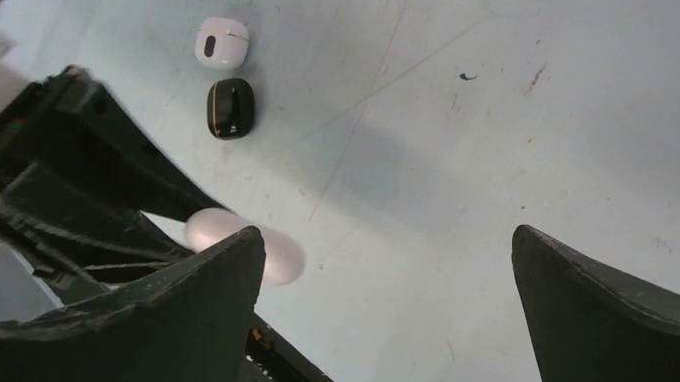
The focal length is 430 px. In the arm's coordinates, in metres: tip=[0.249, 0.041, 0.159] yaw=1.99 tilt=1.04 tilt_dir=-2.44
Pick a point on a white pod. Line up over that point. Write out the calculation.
White pod: pixel (213, 223)
Where the gripper would land: (487, 228)
Gap right in the picture ≈ -0.115 m
Gap up in the picture ≈ 0.004 m
Picture right, in the arm's axes = (cos(yaw), sin(yaw)) = (cos(1.99), sin(1.99)) = (-0.407, 0.913)
Picture up, in the arm's axes = (-sin(yaw), cos(yaw)) = (-0.913, -0.407)
Move = gap right × picture right + gap up × picture up = -0.115 × (-0.407, 0.913) + 0.004 × (-0.913, -0.407) = (0.043, -0.107) m
Goal = tip + move = (0.249, 0.041) + (0.043, -0.107) = (0.292, -0.066) m
Distance to move = √(0.043² + (-0.107)²) = 0.115 m
Lined up already (within 0.02 m)? 0.115 ≥ 0.02, so no
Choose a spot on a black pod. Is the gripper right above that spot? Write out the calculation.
Black pod: pixel (231, 102)
Where the gripper would land: (487, 228)
Gap right in the picture ≈ -0.209 m
Gap up in the picture ≈ 0.108 m
Picture right, in the arm's axes = (cos(yaw), sin(yaw)) = (cos(1.99), sin(1.99)) = (-0.407, 0.913)
Picture up, in the arm's axes = (-sin(yaw), cos(yaw)) = (-0.913, -0.407)
Move = gap right × picture right + gap up × picture up = -0.209 × (-0.407, 0.913) + 0.108 × (-0.913, -0.407) = (-0.014, -0.235) m
Goal = tip + move = (0.249, 0.041) + (-0.014, -0.235) = (0.235, -0.194) m
Distance to move = √((-0.014)² + (-0.235)²) = 0.235 m
Lined up (within 0.02 m)? 0.235 ≥ 0.02, so no
